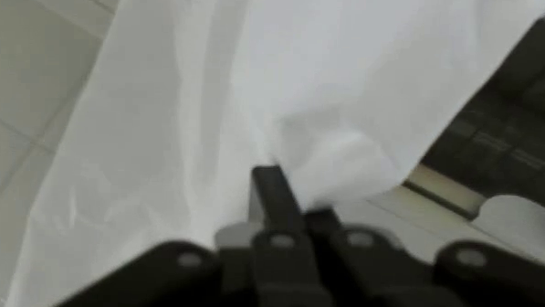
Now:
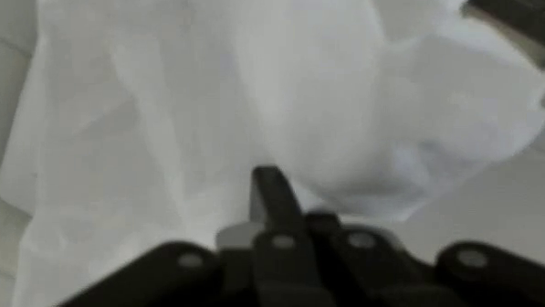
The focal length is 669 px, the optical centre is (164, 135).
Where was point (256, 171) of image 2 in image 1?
moved
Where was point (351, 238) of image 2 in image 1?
on the gripper
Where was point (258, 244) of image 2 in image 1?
on the gripper
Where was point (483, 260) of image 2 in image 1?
on the gripper
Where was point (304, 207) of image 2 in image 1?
on the gripper
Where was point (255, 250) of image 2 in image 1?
on the gripper
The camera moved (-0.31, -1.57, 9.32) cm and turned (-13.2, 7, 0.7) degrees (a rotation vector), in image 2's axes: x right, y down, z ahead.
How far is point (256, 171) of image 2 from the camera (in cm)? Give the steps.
Match in image 1: it moved, so can't triangulate
Depth ≈ 16.4 cm
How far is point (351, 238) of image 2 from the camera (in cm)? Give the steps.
Match in image 1: it moves with the camera, so can't triangulate
Depth ≈ 12.7 cm
